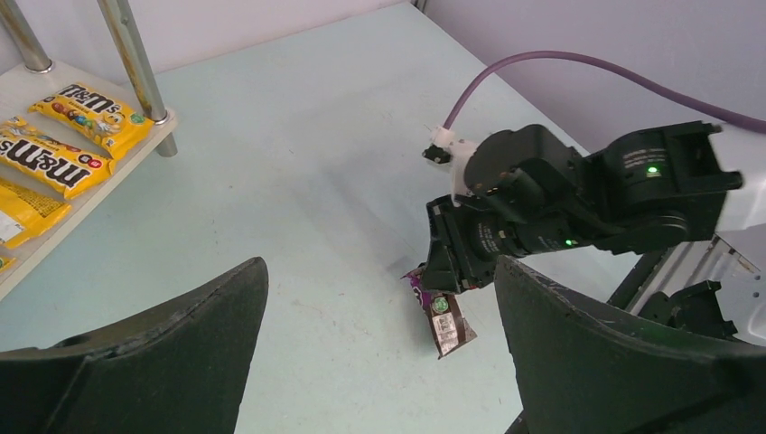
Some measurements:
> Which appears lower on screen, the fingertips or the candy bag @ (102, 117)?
the fingertips
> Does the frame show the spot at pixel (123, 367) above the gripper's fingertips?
no
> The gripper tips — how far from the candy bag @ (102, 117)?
44.5 cm
